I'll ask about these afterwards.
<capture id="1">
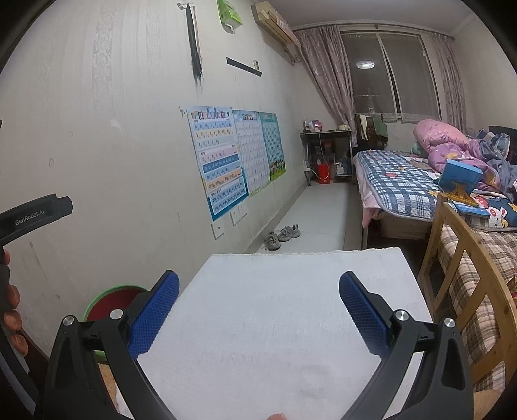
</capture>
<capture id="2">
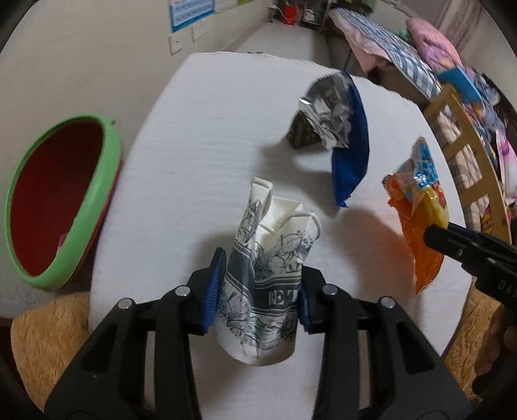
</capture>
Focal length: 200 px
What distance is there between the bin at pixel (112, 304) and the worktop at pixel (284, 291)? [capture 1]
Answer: Just about 483mm.
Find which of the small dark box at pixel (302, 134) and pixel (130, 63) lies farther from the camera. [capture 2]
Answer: Pixel (130, 63) is farther.
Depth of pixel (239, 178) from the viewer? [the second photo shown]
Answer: Roughly 192mm.
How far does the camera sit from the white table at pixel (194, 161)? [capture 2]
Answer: Roughly 194mm from the viewpoint.
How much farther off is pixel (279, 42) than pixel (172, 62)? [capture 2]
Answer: Something like 715mm.
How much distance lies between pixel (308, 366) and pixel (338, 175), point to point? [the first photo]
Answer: It's about 2691mm.
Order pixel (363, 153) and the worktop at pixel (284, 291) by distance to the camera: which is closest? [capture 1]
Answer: The worktop at pixel (284, 291) sits closer.
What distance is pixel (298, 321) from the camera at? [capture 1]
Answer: About 321mm.
